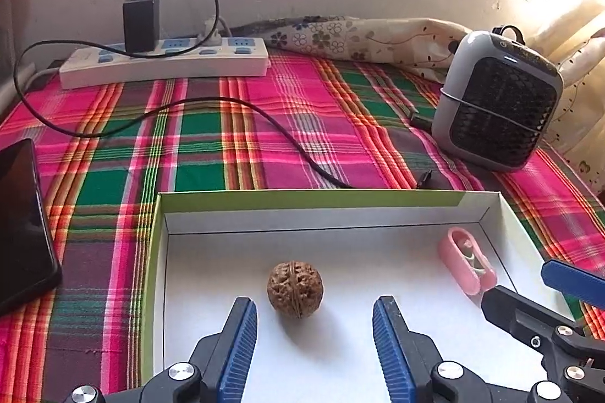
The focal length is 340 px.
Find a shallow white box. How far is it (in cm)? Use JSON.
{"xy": [341, 213], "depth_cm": 21.3}
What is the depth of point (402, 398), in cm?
7.7
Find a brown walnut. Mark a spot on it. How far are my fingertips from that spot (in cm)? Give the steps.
Where the fingertips would meet: at (313, 308), depth: about 13.1 cm
Brown walnut: at (296, 290), depth: about 16.3 cm
Ahead = object depth - fingertip depth = 16.3 - 13.1 = 3.2 cm
Right of the fingertips: about -0.8 cm
Down from the fingertips: about -0.1 cm
Distance = sqrt(ahead^2 + right^2 + down^2) = sqrt(3.2^2 + (-0.8)^2 + (-0.1)^2) = 3.3 cm
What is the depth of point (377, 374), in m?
0.162
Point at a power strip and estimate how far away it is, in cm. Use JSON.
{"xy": [165, 64], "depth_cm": 32.2}
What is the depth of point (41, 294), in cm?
14.8
